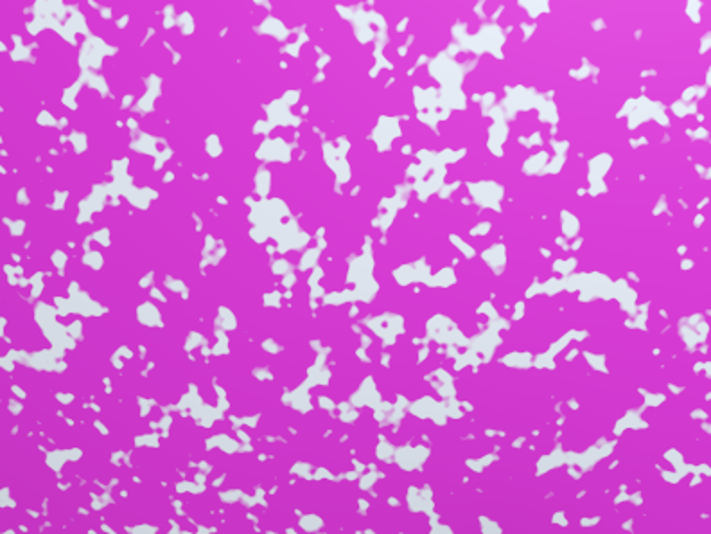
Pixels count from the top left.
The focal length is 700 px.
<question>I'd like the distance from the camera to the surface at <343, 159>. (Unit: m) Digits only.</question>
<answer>0.085</answer>
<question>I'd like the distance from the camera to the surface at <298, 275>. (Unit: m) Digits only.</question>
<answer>0.090</answer>
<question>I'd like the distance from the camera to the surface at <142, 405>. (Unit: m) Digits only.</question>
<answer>0.098</answer>
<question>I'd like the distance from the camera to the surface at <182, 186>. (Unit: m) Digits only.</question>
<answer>0.089</answer>
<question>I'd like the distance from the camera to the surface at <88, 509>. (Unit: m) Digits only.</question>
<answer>0.103</answer>
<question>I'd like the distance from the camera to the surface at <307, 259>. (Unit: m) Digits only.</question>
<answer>0.089</answer>
